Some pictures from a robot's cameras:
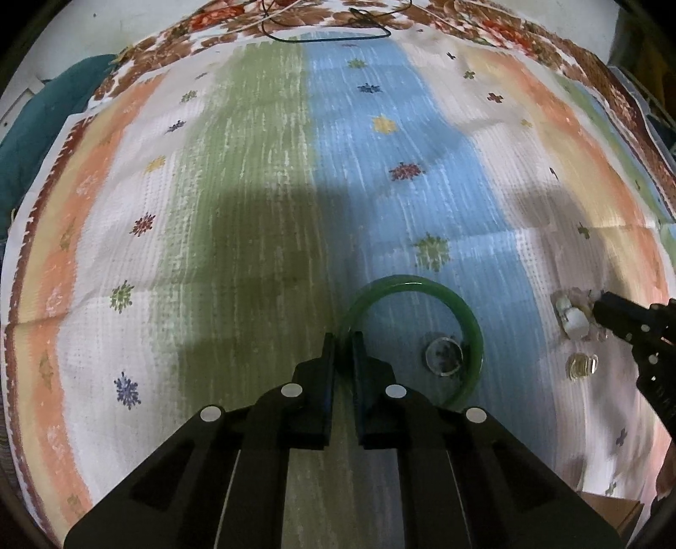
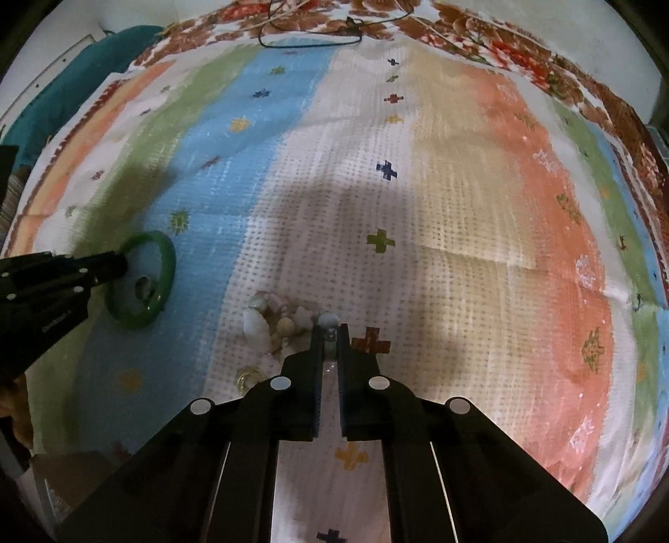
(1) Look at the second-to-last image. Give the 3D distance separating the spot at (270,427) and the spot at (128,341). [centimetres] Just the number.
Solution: 12.0
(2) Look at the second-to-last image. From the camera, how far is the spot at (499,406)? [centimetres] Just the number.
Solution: 10.5
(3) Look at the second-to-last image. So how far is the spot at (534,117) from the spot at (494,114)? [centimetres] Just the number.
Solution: 8.2
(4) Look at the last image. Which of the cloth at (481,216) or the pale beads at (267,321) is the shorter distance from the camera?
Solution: pale beads
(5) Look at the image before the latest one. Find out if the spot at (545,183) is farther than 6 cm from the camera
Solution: Yes
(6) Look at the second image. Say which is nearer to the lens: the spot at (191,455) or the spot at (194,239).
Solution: spot at (191,455)
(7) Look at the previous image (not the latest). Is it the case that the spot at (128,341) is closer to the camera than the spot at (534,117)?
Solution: Yes
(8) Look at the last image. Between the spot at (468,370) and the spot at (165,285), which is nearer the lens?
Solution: spot at (468,370)
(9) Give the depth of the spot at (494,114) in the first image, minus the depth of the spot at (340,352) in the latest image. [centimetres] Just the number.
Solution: 8.7
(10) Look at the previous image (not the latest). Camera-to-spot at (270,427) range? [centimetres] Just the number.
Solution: 5.8
